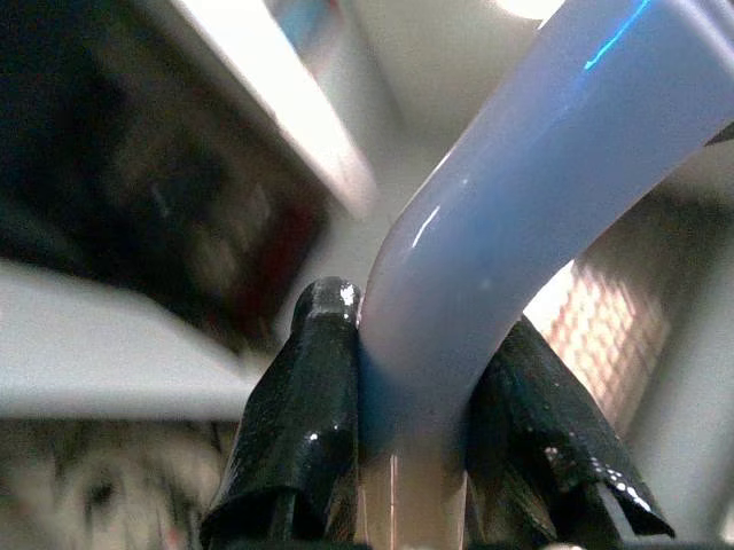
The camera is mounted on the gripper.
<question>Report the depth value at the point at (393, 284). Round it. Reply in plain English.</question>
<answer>The camera's distance to the point at (393, 284) comes out to 6 cm.</answer>
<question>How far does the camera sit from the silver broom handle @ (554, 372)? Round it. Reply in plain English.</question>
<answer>I don't see any silver broom handle in this image.</answer>
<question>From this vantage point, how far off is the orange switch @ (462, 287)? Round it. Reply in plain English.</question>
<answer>This photo doesn't show any orange switch.</answer>
